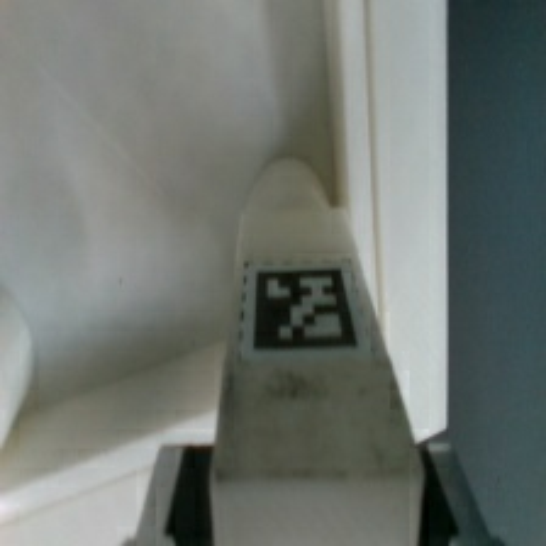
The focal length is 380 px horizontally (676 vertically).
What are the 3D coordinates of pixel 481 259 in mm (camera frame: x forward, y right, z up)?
(157, 83, 2)

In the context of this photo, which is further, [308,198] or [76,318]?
[76,318]

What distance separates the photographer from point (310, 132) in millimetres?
136

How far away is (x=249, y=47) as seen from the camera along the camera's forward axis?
0.13m

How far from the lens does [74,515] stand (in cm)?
13.5

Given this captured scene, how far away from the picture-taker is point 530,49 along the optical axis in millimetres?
139

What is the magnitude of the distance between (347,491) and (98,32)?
0.11 metres

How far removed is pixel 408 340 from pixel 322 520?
75 mm

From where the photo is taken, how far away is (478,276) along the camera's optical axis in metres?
0.16

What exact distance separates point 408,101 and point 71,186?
0.11m

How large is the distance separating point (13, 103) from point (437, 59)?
0.13 m

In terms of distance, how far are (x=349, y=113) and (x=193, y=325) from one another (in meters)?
0.08

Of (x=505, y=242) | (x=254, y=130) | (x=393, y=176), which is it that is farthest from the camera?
(x=505, y=242)

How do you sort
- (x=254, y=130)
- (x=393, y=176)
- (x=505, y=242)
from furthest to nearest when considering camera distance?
1. (x=505, y=242)
2. (x=254, y=130)
3. (x=393, y=176)

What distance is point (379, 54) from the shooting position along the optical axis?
0.10 meters

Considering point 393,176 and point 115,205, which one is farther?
point 115,205

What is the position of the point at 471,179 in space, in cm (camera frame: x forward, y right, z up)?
(14.9, 7.5, 1.9)

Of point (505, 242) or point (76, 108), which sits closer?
point (76, 108)

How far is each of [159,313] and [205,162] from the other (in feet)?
0.13

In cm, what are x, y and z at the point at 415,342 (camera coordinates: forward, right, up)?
(12.8, 4.6, -1.4)

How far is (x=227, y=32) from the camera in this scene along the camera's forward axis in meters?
0.13

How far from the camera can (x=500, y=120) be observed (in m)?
0.14

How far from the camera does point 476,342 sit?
6.53 inches
